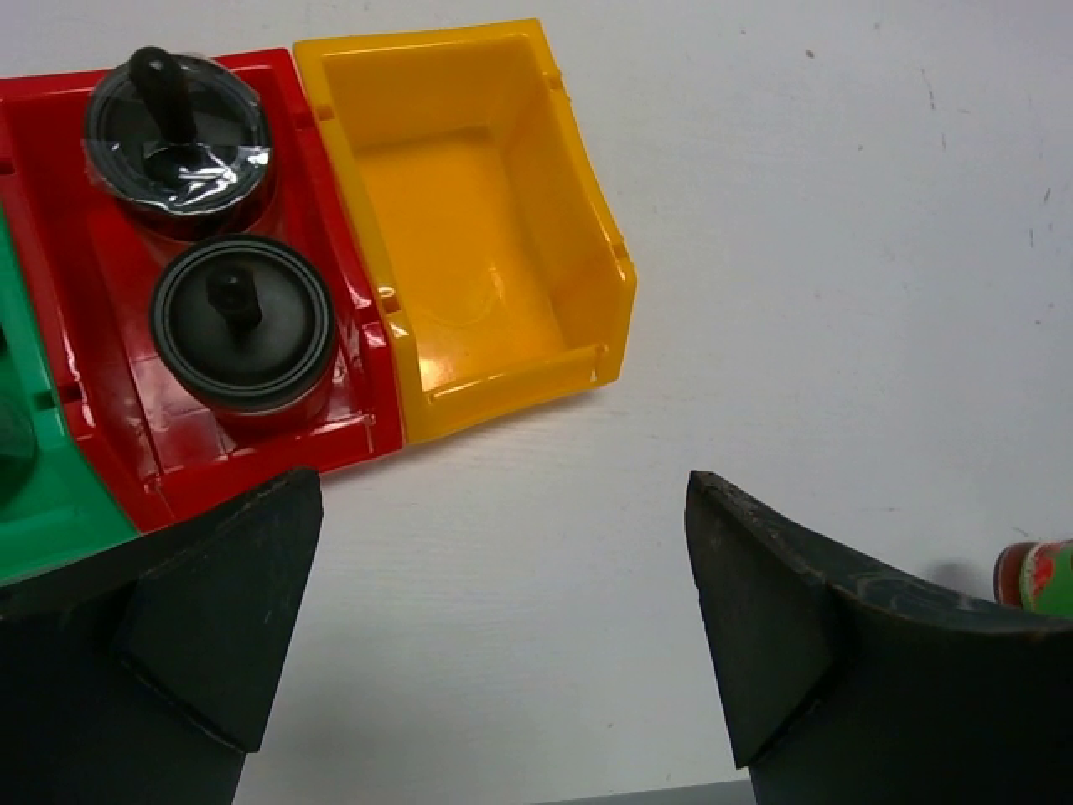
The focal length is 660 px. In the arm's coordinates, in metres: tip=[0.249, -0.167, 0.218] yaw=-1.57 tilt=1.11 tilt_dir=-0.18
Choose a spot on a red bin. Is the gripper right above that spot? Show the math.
Red bin: at (304, 440)
Where the gripper would land: (385, 513)
Gap right in the image ≈ -0.042 m
Gap up in the image ≈ 0.029 m
Image right, in the arm's axes = (cos(yaw), sin(yaw)) = (cos(-1.57), sin(-1.57)) = (0.001, -1.000)
Image up, in the arm's axes = (-sin(yaw), cos(yaw)) = (1.000, 0.001)
Move = gap right × image right + gap up × image up = -0.042 × (0.001, -1.000) + 0.029 × (1.000, 0.001) = (0.029, 0.042) m
Target = tip + move = (0.249, -0.167) + (0.029, 0.042) = (0.278, -0.125) m
Length of the move = √(0.029² + 0.042²) = 0.051 m
Lined up (within 0.02 m)? 0.051 ≥ 0.02, so no
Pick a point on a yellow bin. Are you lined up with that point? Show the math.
Yellow bin: at (577, 186)
Where the gripper would land: (385, 513)
Gap right in the image ≈ 0.074 m
Gap up in the image ≈ 0.152 m
Image right, in the arm's axes = (cos(yaw), sin(yaw)) = (cos(-1.57), sin(-1.57)) = (0.001, -1.000)
Image up, in the arm's axes = (-sin(yaw), cos(yaw)) = (1.000, 0.001)
Move = gap right × image right + gap up × image up = 0.074 × (0.001, -1.000) + 0.152 × (1.000, 0.001) = (0.152, -0.074) m
Target = tip + move = (0.249, -0.167) + (0.152, -0.074) = (0.401, -0.241) m
Length of the move = √(0.152² + (-0.074)²) = 0.169 m
Lined up (within 0.02 m)? 0.169 ≥ 0.02, so no
